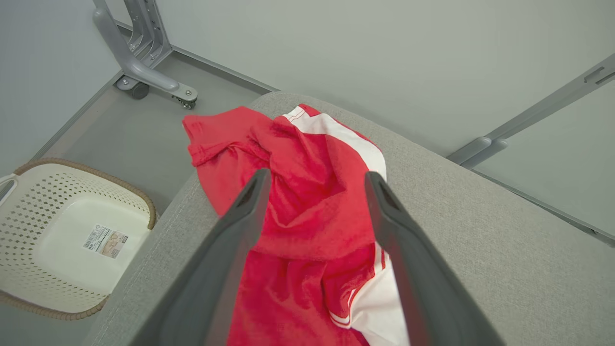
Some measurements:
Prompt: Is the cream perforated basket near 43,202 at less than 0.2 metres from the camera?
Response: no

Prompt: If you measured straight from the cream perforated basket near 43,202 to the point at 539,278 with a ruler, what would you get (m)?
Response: approx. 0.863 metres

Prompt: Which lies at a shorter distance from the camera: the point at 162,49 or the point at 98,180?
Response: the point at 98,180

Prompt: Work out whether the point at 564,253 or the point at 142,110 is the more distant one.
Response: the point at 142,110

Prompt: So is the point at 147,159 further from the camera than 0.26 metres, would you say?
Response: yes

